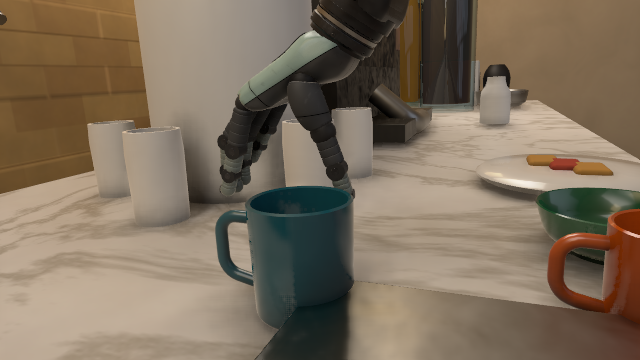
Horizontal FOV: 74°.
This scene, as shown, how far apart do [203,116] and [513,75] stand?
3397 millimetres

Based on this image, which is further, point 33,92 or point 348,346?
point 33,92

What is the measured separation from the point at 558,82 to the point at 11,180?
11.755 ft

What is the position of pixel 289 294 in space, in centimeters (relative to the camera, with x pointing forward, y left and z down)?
(31.5, 2.2, 8.4)

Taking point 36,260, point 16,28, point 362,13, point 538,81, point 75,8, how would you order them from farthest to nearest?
point 538,81 → point 75,8 → point 16,28 → point 36,260 → point 362,13

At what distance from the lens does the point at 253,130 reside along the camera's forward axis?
1.392ft

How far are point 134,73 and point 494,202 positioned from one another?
6.343 feet

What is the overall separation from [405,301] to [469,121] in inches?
59.64

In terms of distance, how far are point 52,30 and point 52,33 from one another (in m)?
0.012

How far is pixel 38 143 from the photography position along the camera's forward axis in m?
1.647

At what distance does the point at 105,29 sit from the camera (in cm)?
191.2

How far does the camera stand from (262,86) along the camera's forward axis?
361 millimetres

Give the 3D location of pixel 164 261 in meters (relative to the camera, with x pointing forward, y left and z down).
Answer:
(0.473, 0.172, 0.090)

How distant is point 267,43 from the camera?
648 mm

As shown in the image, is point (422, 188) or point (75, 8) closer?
point (422, 188)

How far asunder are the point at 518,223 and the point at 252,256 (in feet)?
1.203

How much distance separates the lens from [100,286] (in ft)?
1.377

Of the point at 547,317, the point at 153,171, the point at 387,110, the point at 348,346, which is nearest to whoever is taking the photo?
the point at 348,346

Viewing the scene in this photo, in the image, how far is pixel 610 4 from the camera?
313.4 centimetres

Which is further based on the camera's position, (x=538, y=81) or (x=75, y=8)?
(x=538, y=81)

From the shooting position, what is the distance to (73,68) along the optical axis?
1773mm

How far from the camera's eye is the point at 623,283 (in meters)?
0.282

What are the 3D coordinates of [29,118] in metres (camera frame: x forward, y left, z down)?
(1.611, 1.093, -0.231)
